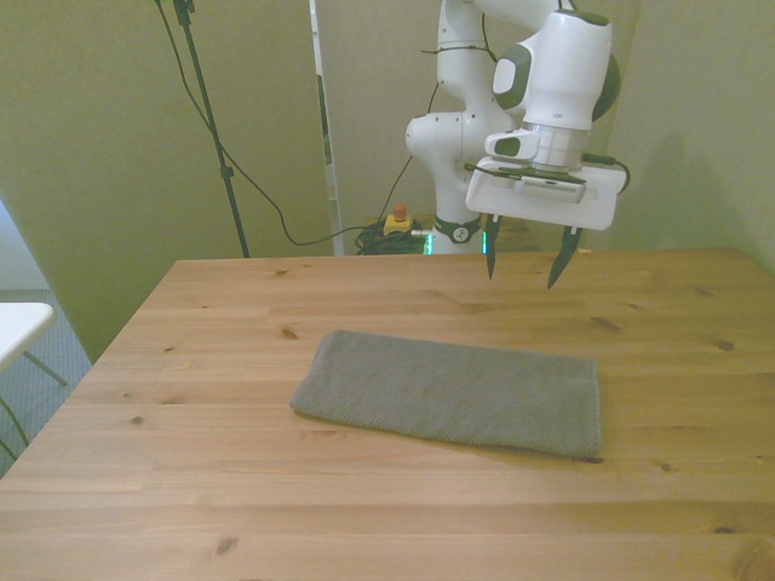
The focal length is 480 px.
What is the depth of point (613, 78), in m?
0.657
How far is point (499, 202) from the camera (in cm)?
66.1
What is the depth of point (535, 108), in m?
0.600
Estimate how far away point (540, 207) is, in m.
0.653
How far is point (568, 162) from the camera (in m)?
0.605
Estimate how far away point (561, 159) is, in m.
0.601
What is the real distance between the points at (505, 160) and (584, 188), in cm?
11.3
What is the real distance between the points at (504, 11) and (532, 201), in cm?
34.1
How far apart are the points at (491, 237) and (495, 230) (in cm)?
1.3
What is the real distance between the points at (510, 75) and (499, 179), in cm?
13.4
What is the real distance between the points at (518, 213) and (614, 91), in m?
0.216
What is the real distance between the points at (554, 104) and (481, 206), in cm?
15.6
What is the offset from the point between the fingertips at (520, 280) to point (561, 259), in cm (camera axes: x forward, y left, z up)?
-3.5, -4.9, 2.9
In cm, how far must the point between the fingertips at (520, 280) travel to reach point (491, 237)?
8.3
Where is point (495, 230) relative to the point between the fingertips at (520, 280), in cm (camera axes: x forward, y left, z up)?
-3.4, 4.4, 7.0
